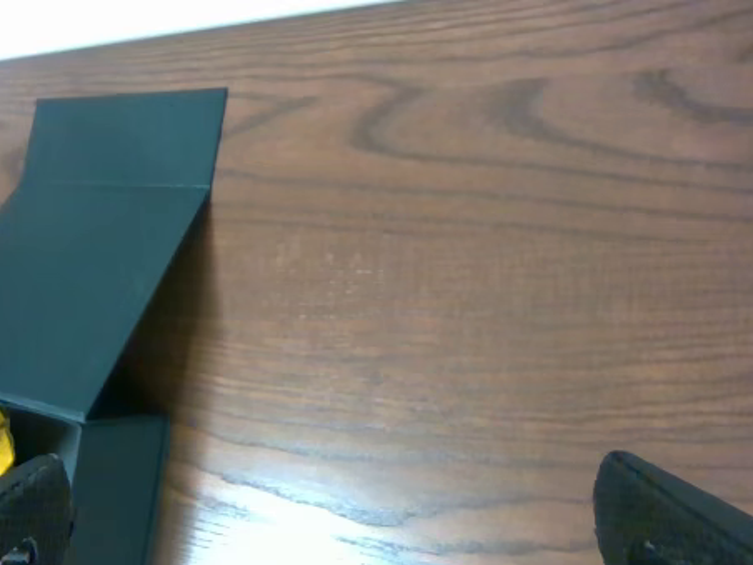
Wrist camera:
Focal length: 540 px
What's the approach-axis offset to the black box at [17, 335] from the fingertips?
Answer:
0.245 m
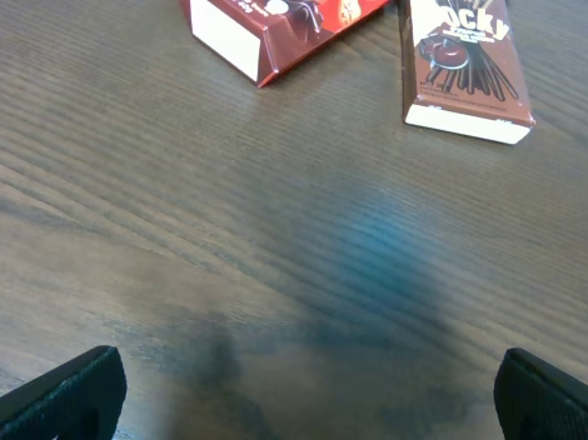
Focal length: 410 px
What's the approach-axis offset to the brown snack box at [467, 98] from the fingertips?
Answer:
0.177 m
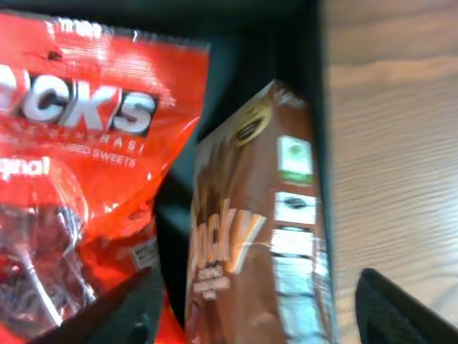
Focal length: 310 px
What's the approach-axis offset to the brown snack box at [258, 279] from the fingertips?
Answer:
0.018 m
